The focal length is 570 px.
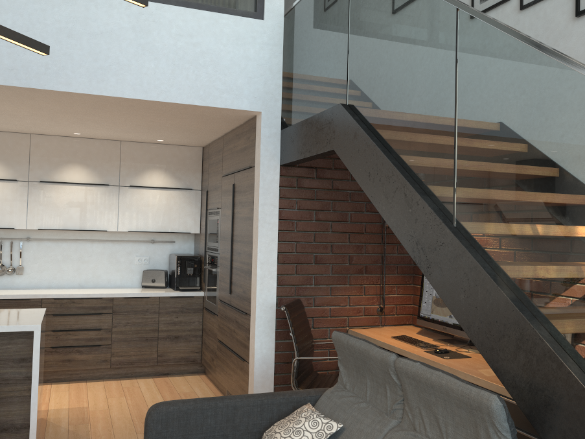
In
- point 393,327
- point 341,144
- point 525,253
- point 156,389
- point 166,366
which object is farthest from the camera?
point 166,366

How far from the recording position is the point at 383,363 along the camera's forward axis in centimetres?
255

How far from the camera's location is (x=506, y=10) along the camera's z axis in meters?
3.83

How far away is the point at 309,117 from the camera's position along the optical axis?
3.84 meters

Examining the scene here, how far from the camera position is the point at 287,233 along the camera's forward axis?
440 centimetres

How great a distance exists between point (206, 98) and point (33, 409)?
2.41m

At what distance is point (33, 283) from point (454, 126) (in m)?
4.98

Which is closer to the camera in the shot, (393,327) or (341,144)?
(341,144)

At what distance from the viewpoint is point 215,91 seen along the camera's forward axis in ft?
13.8

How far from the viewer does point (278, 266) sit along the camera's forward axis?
14.3ft

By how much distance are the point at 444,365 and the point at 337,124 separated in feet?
5.08

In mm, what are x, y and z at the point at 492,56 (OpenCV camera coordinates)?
(779, -636, 2229)

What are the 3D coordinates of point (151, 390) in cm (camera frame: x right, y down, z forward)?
(-130, 158, 535)

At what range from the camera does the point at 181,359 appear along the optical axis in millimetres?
5904

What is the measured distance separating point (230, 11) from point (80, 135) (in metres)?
2.31

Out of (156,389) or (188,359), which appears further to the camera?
(188,359)

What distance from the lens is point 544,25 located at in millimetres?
3511

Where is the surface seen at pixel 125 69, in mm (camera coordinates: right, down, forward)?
(-1163, -1041, 3978)

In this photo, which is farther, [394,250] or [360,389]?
[394,250]

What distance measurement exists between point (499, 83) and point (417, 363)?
3.76 ft

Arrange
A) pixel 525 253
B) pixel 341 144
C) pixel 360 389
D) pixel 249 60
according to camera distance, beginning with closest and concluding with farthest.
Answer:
1. pixel 525 253
2. pixel 360 389
3. pixel 341 144
4. pixel 249 60

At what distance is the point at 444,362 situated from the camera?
3.43m

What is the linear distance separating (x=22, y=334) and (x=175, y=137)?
244 cm
